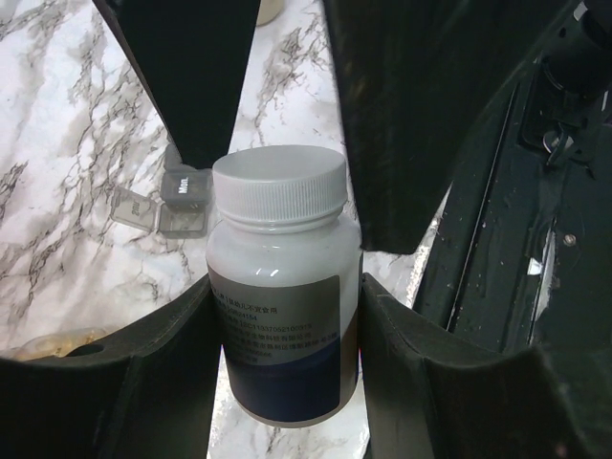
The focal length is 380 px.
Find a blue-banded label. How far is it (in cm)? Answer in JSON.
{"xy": [290, 359], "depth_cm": 11.1}
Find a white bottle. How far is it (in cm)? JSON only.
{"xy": [283, 252], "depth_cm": 9.9}
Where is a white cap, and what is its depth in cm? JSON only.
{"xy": [283, 184], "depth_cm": 9.2}
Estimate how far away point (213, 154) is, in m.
0.12
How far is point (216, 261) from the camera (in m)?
0.11
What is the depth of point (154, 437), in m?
0.08
